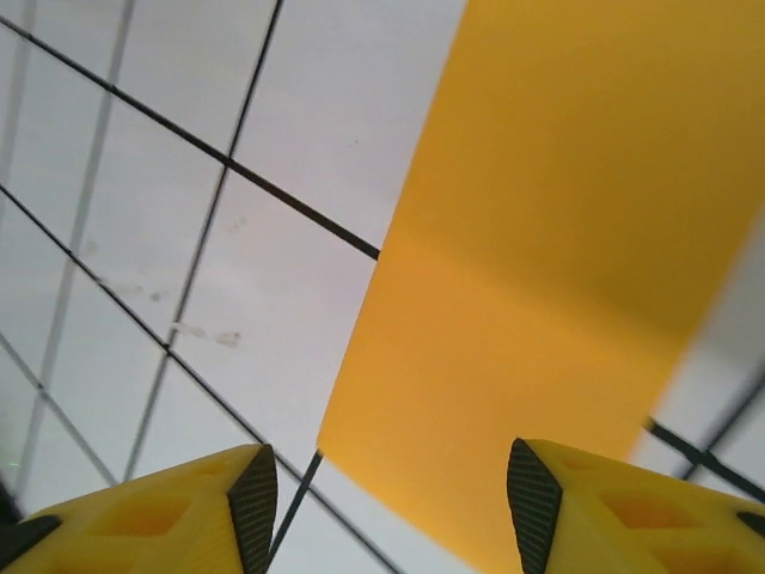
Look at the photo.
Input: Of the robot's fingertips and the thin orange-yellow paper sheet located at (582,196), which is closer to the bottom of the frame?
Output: the robot's fingertips
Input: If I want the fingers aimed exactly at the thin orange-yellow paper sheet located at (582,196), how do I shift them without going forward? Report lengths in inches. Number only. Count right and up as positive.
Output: [2.2, 1.5]
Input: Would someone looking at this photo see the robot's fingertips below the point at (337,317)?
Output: yes
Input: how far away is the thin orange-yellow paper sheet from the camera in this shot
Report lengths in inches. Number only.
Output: 5.3
